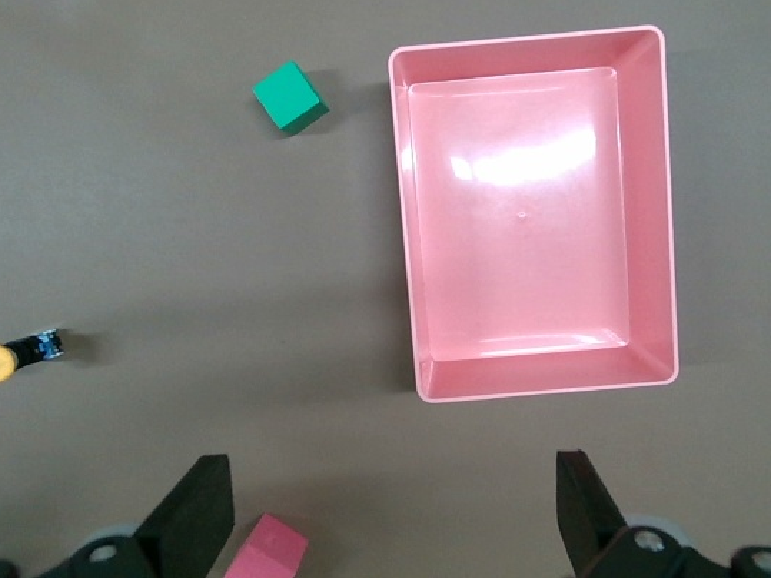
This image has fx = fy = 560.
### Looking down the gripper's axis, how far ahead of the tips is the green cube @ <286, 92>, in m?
about 0.393 m

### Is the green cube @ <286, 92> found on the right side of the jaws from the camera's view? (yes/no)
no

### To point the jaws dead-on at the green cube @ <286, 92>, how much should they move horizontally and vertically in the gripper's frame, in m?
0.125 m left, 0.177 m up

